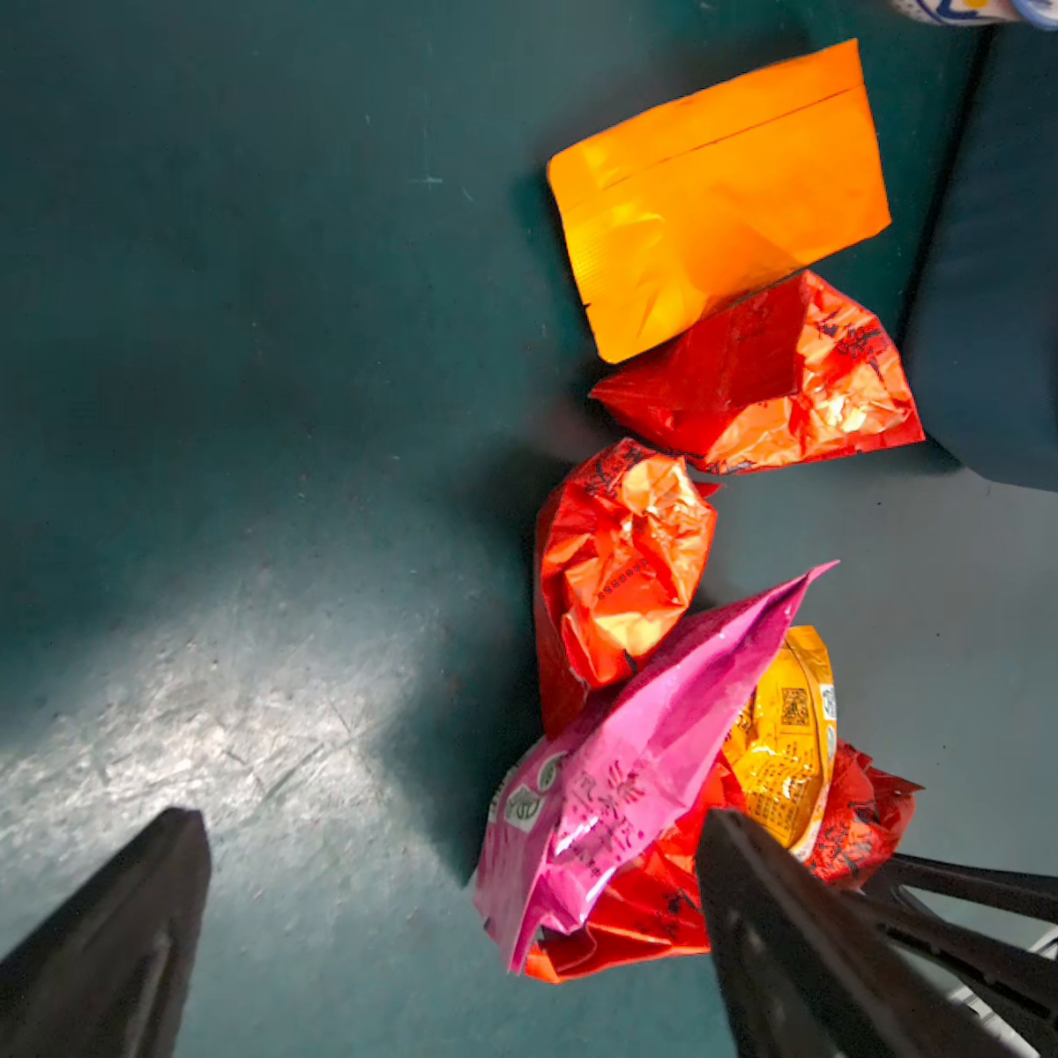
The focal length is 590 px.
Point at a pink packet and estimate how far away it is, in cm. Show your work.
Location: (601, 784)
Opposite edges: (483, 916), (790, 581)
Size in the image = √((790 - 483)² + (916 - 581)²) = 454 px
True size ≈ 12.2 cm
Depth = focal length × true size / size in the image = 590 × 12.2 / 454 = 15.9 cm
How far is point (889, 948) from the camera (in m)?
0.070
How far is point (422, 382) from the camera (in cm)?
15.5
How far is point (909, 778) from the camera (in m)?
0.329
